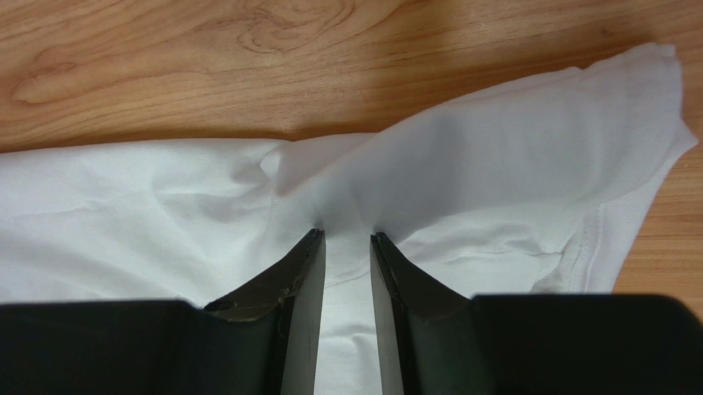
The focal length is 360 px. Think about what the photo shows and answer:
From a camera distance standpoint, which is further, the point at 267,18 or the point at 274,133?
the point at 274,133

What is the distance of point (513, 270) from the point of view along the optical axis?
0.162m

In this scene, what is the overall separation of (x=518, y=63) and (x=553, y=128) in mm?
25

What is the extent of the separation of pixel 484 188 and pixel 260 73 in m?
0.098

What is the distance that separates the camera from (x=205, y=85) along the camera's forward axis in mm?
146

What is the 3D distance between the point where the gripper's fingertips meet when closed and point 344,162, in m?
0.033

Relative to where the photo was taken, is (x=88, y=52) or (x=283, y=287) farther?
(x=88, y=52)

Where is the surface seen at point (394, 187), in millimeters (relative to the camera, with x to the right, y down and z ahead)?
(19, -4, 140)

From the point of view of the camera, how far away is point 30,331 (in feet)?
0.108

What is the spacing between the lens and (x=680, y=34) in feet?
0.352

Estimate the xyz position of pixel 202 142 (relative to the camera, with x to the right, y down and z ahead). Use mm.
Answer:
(-66, -24, 161)

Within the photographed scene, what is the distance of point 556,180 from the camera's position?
0.422 ft

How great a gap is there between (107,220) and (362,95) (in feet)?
0.507

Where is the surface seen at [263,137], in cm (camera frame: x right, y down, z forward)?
(-3.7, -2.6, 15.6)

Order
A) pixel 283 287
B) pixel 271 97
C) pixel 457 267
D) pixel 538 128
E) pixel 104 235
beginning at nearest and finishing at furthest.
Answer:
1. pixel 283 287
2. pixel 538 128
3. pixel 271 97
4. pixel 457 267
5. pixel 104 235

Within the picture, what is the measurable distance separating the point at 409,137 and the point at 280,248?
0.254 ft

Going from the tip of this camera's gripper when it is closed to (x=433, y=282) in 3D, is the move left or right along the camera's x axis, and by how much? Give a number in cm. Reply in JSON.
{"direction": "right", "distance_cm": 2.3}

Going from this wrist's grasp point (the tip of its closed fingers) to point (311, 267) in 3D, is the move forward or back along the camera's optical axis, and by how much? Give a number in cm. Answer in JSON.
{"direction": "back", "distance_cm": 4.4}

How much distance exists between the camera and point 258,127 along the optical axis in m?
0.153

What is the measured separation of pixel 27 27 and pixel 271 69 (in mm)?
106

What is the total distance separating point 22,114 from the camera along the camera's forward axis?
0.572 feet

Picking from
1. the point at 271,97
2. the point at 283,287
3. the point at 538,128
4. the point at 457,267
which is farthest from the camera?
the point at 457,267

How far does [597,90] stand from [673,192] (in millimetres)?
61

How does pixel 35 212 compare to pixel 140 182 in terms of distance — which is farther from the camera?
pixel 35 212

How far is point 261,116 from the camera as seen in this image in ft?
0.492

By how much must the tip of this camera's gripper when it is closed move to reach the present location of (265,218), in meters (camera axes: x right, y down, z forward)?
(-0.038, -0.007, 0.017)

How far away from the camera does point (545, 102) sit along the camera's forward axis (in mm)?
119
